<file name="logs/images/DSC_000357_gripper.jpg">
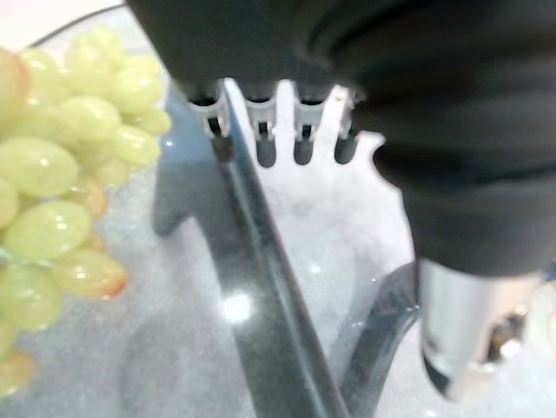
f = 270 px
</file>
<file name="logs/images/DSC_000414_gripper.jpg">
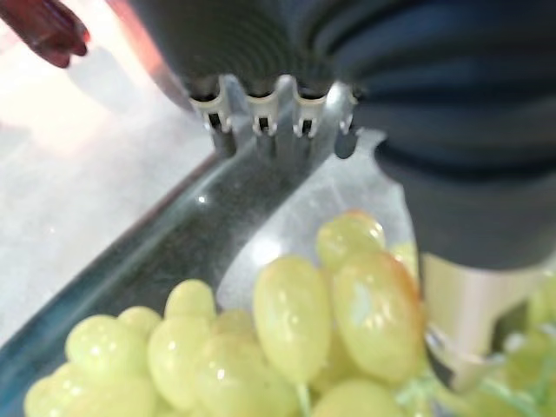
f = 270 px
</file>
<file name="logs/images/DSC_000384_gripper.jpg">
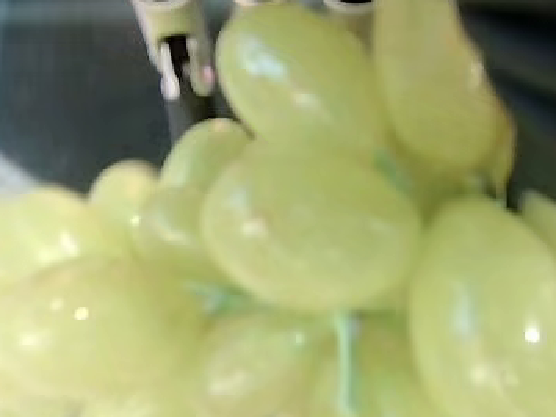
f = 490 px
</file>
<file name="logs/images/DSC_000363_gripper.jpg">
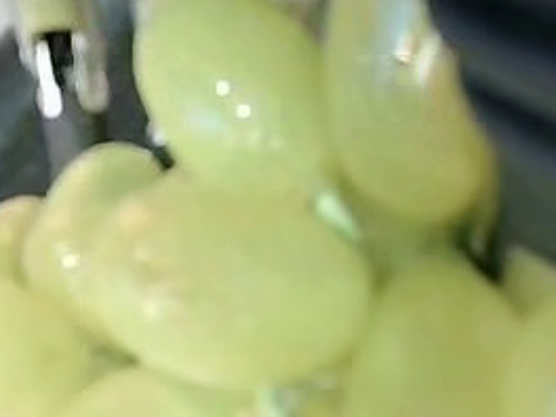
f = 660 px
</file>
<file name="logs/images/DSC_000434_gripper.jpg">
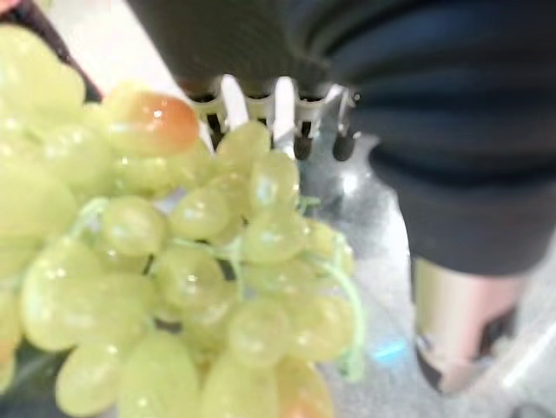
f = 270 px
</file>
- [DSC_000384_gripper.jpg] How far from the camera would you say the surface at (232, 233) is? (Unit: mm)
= 76
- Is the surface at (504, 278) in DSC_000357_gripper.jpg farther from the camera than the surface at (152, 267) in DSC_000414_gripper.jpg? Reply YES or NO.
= NO
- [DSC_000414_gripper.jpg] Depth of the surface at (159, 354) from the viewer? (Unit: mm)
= 94
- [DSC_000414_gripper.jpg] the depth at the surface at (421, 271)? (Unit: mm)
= 68
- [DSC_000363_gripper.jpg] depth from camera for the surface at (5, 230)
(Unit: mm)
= 111
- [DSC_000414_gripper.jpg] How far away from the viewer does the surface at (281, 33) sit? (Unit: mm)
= 61
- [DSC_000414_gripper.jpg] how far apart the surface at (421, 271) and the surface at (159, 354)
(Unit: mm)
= 89
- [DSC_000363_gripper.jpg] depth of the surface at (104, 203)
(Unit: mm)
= 101
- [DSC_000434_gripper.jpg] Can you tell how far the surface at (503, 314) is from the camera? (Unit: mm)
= 60
